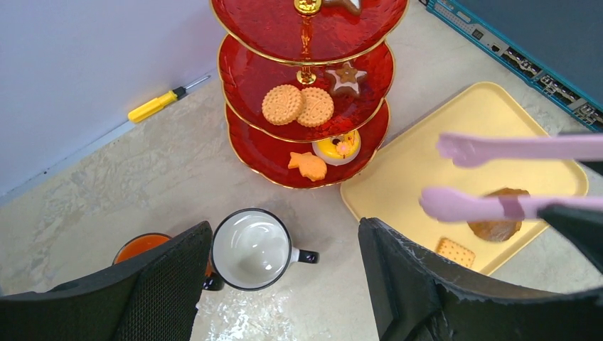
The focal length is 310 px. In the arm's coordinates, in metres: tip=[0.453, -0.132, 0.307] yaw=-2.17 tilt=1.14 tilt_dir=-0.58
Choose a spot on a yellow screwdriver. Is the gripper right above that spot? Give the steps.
Yellow screwdriver: pixel (153, 106)
Where the gripper would land: (304, 251)
Error right in the picture ~ -0.245 m
Error up in the picture ~ 0.226 m
Picture right, in the arm's axes = (cos(yaw), sin(yaw)) = (cos(-2.17), sin(-2.17)) = (-0.564, -0.826)
Picture up, in the arm's axes = (-sin(yaw), cos(yaw)) = (0.826, -0.564)
Move = error right * picture right + error up * picture up = -0.245 * (-0.564, -0.826) + 0.226 * (0.826, -0.564) = (0.325, 0.075) m
New position = tip + move = (0.453, -0.132) + (0.325, 0.075) = (0.778, -0.057) m
Length of the move = sqrt(0.325**2 + 0.075**2) = 0.334 m
Lined up (within 0.02 m)? 0.334 >= 0.02, so no
